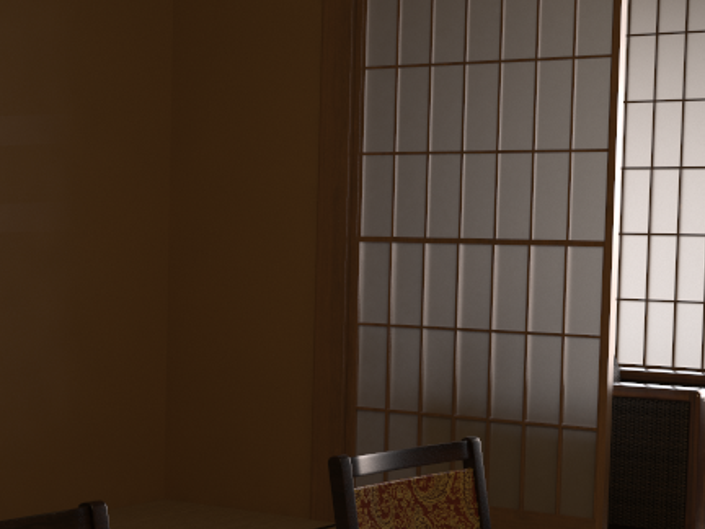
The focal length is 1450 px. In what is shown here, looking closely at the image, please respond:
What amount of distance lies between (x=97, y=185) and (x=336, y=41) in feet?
3.23

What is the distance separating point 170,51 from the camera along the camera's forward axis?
217 inches

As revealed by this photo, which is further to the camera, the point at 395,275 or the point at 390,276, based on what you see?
the point at 395,275

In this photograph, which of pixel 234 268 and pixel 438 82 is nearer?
pixel 234 268

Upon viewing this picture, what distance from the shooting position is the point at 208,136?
541 cm

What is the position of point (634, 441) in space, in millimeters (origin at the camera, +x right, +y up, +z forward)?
(952, -598, 4820)

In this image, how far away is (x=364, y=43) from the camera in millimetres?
5068

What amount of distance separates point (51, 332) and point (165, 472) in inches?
31.7

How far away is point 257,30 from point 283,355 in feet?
3.84

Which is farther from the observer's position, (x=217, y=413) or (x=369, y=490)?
(x=217, y=413)

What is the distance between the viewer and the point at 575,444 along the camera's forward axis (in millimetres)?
7454

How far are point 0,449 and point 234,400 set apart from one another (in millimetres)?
882

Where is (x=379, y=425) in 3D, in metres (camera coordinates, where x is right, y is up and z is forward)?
(0.16, -0.98, 8.80)

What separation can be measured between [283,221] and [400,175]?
3788 millimetres

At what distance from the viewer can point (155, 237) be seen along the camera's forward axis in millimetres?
5451

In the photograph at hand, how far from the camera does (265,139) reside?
5265 mm

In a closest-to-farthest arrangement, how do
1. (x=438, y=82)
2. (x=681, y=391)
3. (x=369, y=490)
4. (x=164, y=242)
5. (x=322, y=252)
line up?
(x=369, y=490) < (x=681, y=391) < (x=322, y=252) < (x=164, y=242) < (x=438, y=82)

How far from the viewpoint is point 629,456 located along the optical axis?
483 cm

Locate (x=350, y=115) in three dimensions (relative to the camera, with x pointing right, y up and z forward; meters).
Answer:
(-0.01, 0.51, 5.06)

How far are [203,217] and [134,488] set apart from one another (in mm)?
1033

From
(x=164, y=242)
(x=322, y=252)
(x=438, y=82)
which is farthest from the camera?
(x=438, y=82)

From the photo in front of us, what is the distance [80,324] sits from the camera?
5.14 meters

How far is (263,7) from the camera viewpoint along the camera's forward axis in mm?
5275
